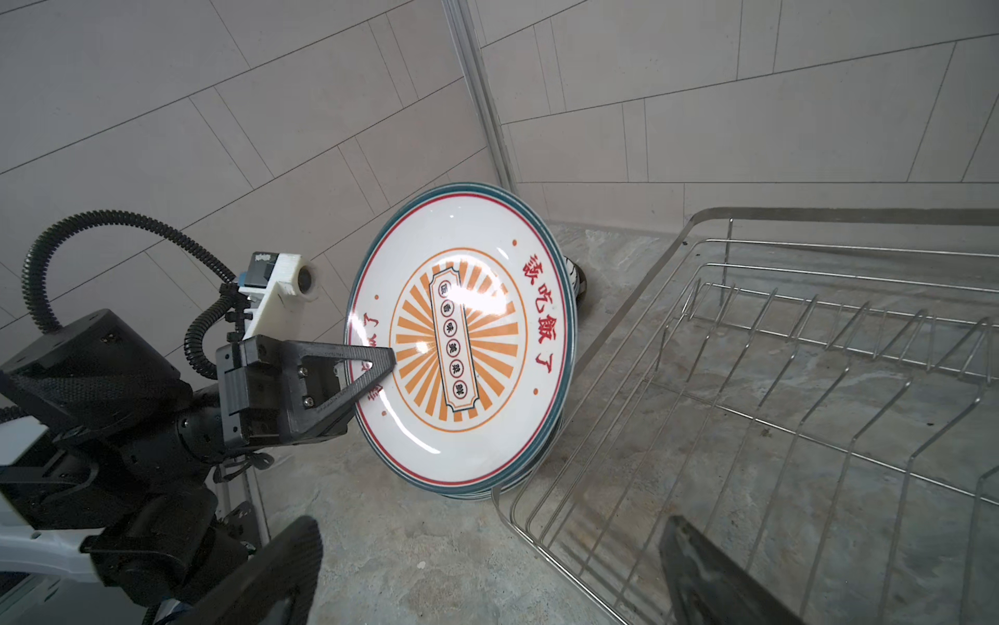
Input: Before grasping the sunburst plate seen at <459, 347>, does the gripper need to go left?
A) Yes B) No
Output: A)
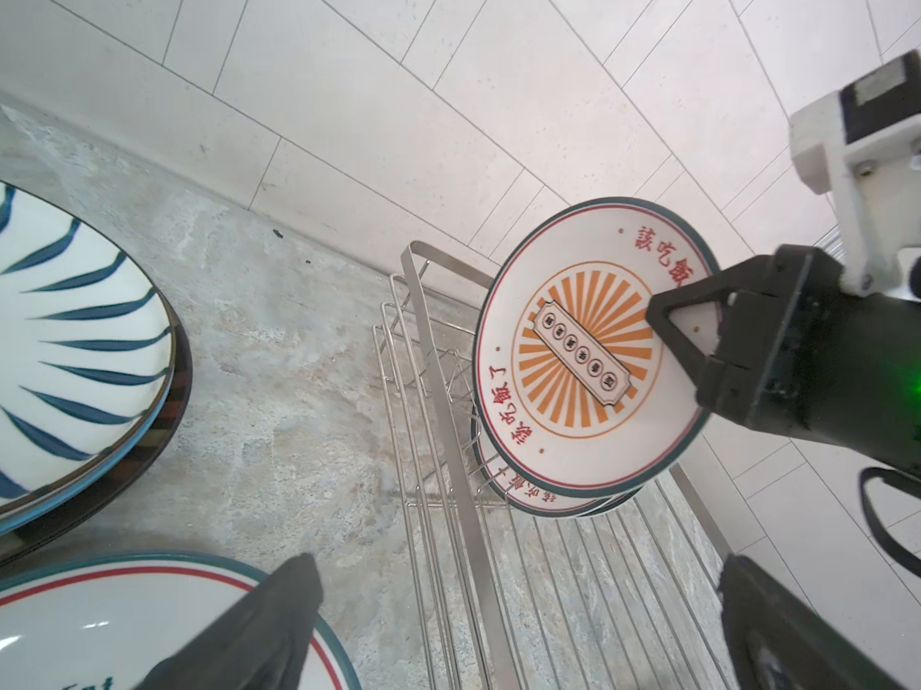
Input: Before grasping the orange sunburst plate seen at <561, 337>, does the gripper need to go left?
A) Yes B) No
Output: B)
